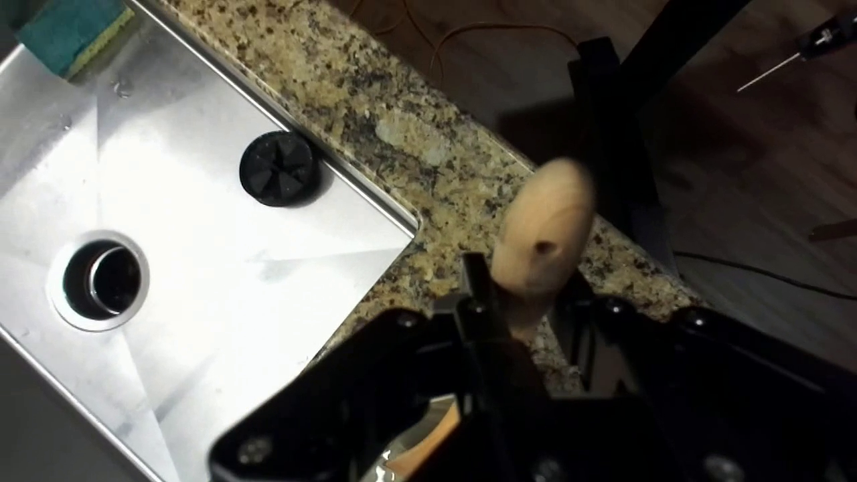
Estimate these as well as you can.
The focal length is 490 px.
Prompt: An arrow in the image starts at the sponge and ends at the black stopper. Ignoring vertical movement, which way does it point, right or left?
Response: right

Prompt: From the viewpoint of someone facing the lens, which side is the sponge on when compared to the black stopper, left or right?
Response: right

